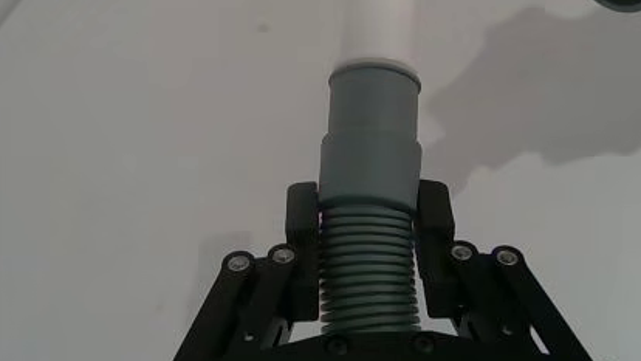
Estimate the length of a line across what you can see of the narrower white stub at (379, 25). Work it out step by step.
Real size ≈ 2.0 cm
Endpoints: (344, 23), (414, 28)
Size in the image = √((414 - 344)² + (28 - 23)²) = 70 px
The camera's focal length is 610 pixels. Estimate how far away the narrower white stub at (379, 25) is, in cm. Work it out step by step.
Depth = focal length × real size / size in the image = 610 × 2.0 / 70 = 17.4 cm
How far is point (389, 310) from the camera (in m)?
0.144
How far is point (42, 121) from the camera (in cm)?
36.6
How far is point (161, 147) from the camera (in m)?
0.345
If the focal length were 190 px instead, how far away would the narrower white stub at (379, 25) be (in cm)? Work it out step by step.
Depth = focal length × real size / size in the image = 190 × 2.0 / 70 = 5.4 cm
